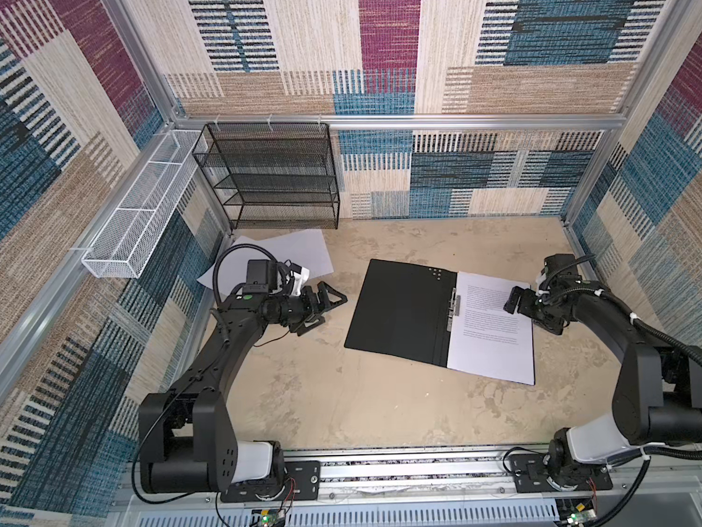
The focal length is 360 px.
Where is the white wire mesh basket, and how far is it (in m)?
(124, 249), 0.712 m
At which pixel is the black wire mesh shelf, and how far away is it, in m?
(264, 181), 1.138 m
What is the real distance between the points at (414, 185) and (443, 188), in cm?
9.8
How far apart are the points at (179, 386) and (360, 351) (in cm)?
51.4
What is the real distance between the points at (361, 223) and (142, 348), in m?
0.717
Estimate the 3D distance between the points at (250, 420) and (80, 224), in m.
0.539
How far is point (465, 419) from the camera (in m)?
0.831
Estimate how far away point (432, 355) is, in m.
0.922
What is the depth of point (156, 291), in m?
0.885
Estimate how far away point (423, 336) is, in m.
0.956
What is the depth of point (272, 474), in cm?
65.0
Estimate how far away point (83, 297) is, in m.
0.677
